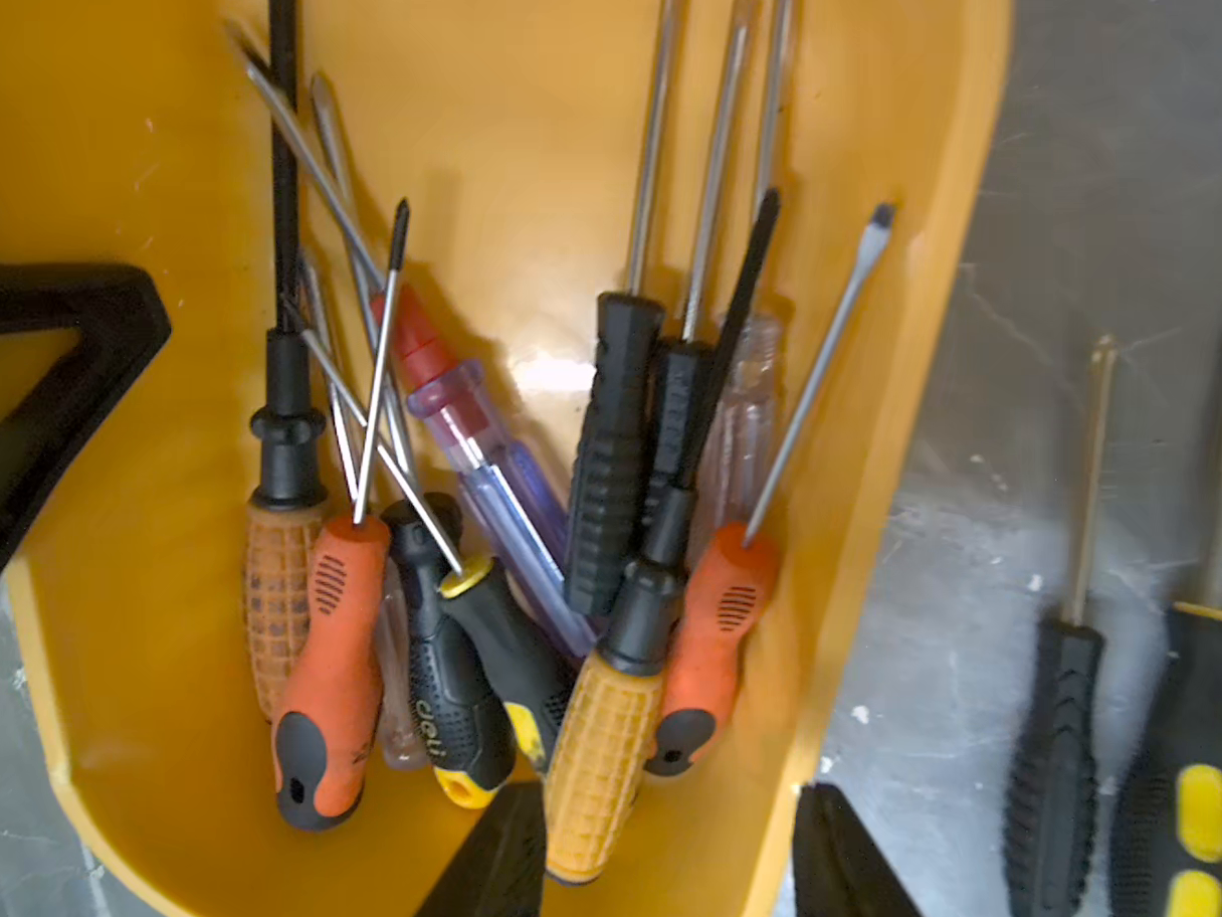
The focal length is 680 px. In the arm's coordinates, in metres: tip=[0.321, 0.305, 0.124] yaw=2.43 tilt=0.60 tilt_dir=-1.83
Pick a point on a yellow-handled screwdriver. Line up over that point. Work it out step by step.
Yellow-handled screwdriver: at (597, 770)
Going straight down, the gripper lands at: (735, 681)
Gap right in the picture ~ -0.030 m
Gap up in the picture ~ -0.018 m
Picture right, in the arm's axes = (cos(yaw), sin(yaw)) = (cos(2.43), sin(2.43)) = (-0.757, 0.653)
Picture up, in the arm's axes = (-sin(yaw), cos(yaw)) = (-0.653, -0.757)
Move = gap right * picture right + gap up * picture up = -0.030 * (-0.757, 0.653) + (-0.018) * (-0.653, -0.757) = (0.034, -0.006) m
Goal = tip + move = (0.321, 0.305) + (0.034, -0.006) = (0.355, 0.299) m
Length of the move = sqrt(0.034**2 + (-0.006)**2) = 0.035 m
Lined up already (within 0.02 m)? 0.035 >= 0.02, so no
